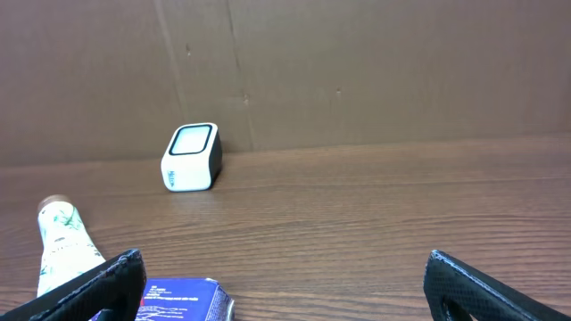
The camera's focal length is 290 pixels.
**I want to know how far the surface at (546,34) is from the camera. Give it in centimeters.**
48.4 centimeters

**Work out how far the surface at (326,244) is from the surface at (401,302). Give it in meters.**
0.106 meters

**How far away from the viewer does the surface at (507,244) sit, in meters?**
0.318 meters

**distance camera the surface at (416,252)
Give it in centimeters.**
32.4 centimeters

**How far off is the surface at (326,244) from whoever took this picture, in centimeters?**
35.5 centimeters

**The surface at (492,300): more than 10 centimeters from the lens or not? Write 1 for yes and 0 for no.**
0

